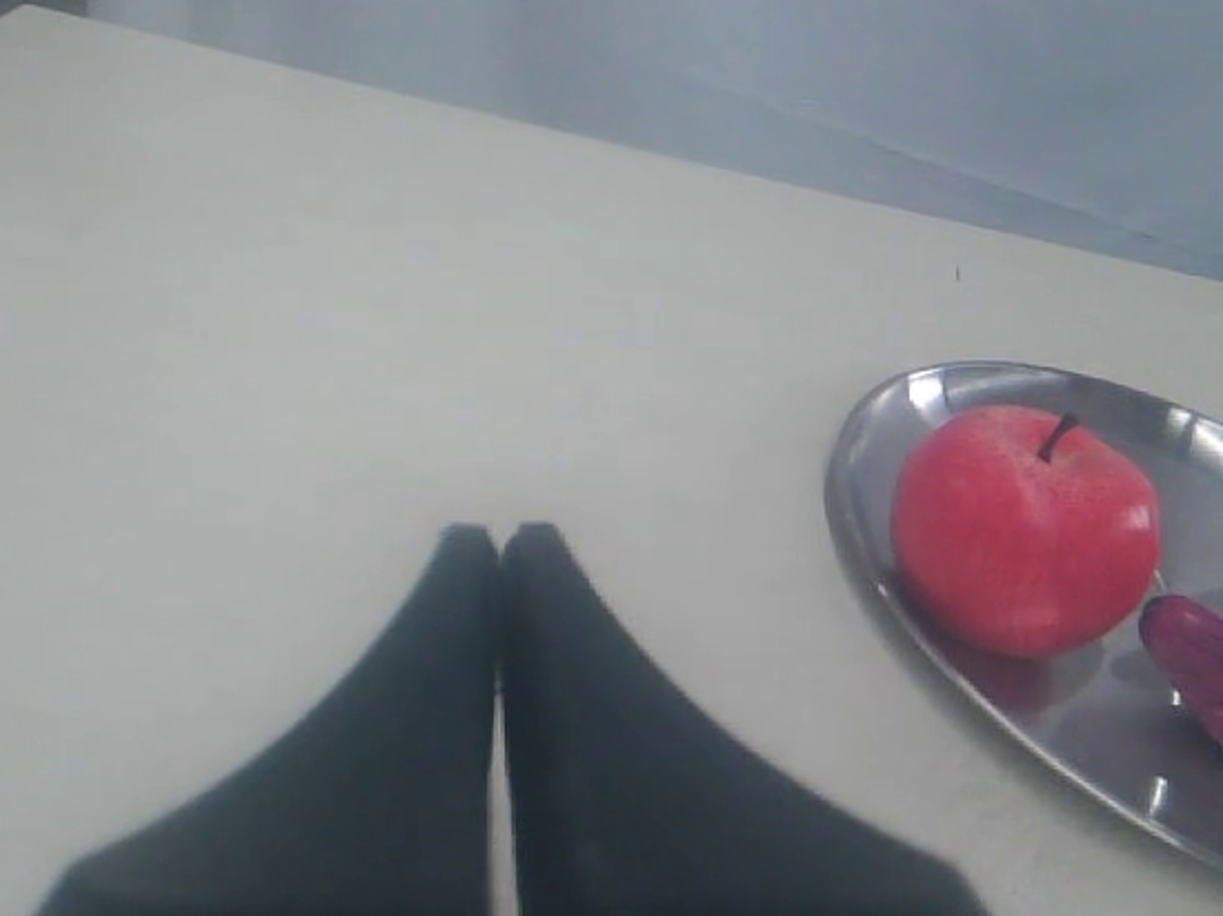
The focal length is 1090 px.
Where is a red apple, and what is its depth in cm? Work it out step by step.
Location: (1023, 528)
Endpoints: (948, 630), (1096, 435)
Size in pixels = √((1096 - 948)² + (630 - 435)²) = 245 px
Physical size ≈ 7.9 cm
Depth = focal length · physical size / size in pixels = 1090 · 7.9 / 245 = 35.1 cm
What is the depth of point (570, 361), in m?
0.47
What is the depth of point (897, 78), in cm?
99.1
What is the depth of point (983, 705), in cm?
33.3
